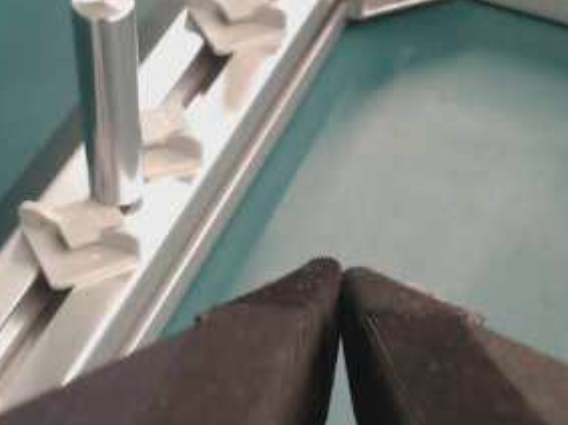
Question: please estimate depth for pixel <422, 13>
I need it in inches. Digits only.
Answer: 15.0

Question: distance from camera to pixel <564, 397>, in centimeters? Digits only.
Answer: 10.6

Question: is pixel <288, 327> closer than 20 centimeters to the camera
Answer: Yes

